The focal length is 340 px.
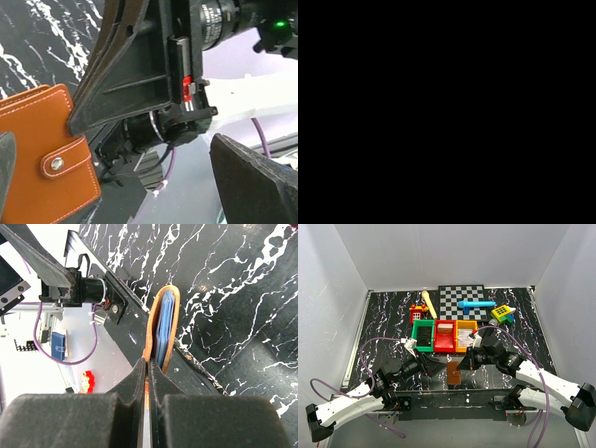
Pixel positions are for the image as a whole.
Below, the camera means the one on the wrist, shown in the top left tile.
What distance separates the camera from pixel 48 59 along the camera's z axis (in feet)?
1.551

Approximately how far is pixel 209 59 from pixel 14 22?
1.507 ft

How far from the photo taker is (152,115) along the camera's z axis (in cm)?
51.7

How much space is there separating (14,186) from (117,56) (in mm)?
114

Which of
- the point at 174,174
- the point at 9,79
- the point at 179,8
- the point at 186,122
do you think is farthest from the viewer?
the point at 174,174

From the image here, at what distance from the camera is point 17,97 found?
225mm

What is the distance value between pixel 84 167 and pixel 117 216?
0.803 ft

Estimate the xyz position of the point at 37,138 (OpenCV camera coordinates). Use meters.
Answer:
(-0.077, 0.018, 0.227)

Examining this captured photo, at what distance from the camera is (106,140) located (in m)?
0.509

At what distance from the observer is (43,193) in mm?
239

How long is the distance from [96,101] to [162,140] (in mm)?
291

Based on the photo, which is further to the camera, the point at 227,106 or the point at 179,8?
the point at 227,106

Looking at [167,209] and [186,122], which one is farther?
[167,209]

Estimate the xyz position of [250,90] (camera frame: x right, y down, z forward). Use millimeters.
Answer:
(144, -30, 495)

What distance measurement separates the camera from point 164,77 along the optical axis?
9.81 inches

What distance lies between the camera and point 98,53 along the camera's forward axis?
0.790ft

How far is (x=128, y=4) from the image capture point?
0.228 metres
